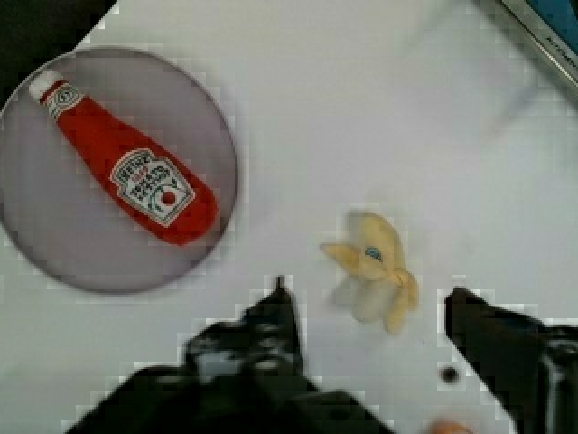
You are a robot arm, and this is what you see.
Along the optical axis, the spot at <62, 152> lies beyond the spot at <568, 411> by 0.419m.
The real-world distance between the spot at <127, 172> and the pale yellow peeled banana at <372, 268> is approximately 0.259m.
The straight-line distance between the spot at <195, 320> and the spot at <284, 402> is 0.478m.
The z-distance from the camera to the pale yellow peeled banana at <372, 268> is 0.569m.
